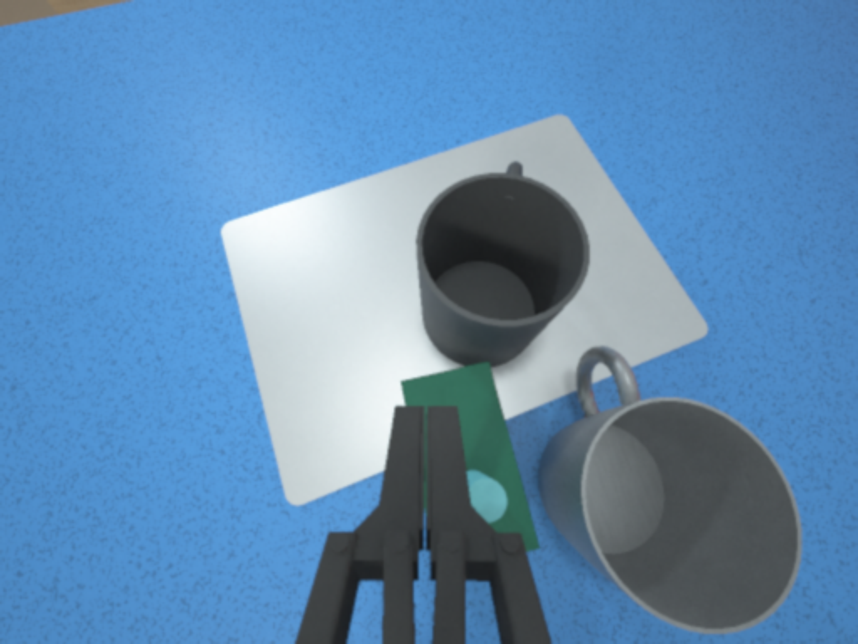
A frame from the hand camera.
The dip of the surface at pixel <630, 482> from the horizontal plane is 0 deg.
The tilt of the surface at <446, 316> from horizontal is 90 deg.
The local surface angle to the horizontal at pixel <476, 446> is 0 deg.
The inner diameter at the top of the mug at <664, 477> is 8.8cm.
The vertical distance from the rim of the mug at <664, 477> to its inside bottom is 8.7cm.
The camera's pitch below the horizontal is 71 deg.
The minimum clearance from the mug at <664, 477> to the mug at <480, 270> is 2.8cm.
